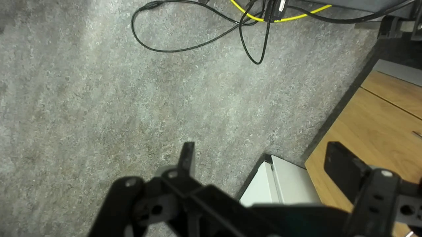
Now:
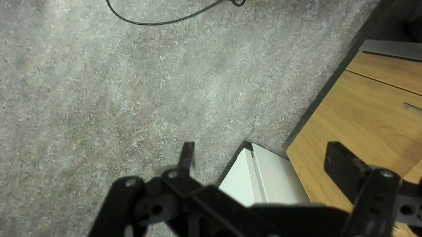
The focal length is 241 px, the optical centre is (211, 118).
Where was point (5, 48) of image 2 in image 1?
[47, 78]
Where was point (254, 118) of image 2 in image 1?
[273, 132]
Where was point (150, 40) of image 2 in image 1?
[173, 65]
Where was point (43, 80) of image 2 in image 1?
[80, 104]
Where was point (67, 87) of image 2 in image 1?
[101, 109]
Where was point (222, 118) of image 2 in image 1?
[242, 132]
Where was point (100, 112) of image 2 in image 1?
[130, 130]
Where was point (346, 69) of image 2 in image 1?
[361, 86]
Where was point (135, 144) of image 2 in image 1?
[162, 158]
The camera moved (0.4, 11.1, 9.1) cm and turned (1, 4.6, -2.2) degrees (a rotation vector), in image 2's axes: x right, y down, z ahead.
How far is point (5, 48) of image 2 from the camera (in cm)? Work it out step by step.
In image 1: (47, 78)
Lens distortion: small
With the camera's turn undone = (47, 78) rotated by (-1, -4.6, 2.2) degrees = (19, 73)
Parallax in y = 73 - 48 = 25 px
Pixels from centre = 73 - 118 = -45 px
Depth = (focal length * move down - pixels from centre * move ahead) / parallax = (241 * 11.1 - (-45) * 9.1) / 25 = (2675.1 - (-409.5)) / 25 = 3084.6 / 25 = 123.4 cm
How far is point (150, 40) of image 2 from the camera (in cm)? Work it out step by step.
In image 1: (173, 65)
Lens distortion: small
With the camera's turn undone = (173, 65) rotated by (-1, -4.6, 2.2) degrees = (155, 67)
Parallax in y = 67 - 40 = 27 px
Pixels from centre = 67 - 118 = -51 px
Depth = (focal length * move down - pixels from centre * move ahead) / parallax = (241 * 11.1 - (-51) * 9.1) / 27 = (2675.1 - (-464.1)) / 27 = 3139.2 / 27 = 116.3 cm
